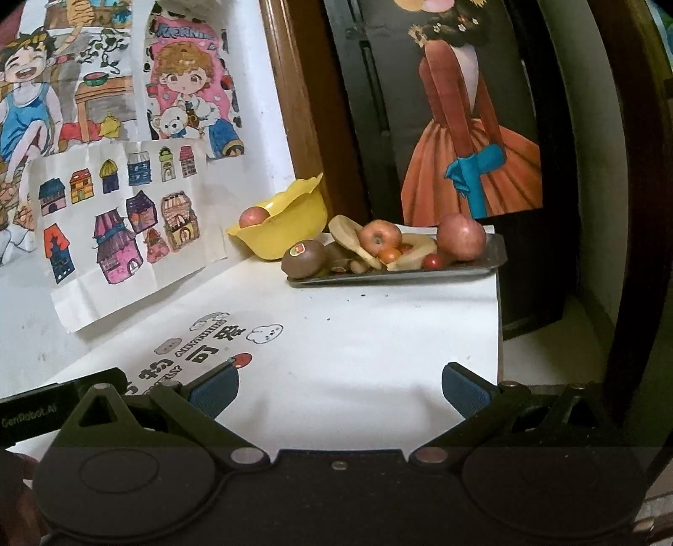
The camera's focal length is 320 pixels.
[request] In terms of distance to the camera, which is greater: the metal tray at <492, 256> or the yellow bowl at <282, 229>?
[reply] The yellow bowl
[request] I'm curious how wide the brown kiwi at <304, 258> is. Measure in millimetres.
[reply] 67 mm
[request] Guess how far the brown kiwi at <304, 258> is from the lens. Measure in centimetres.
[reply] 41.5 cm
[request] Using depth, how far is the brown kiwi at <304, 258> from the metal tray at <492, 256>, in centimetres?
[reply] 24.5 cm
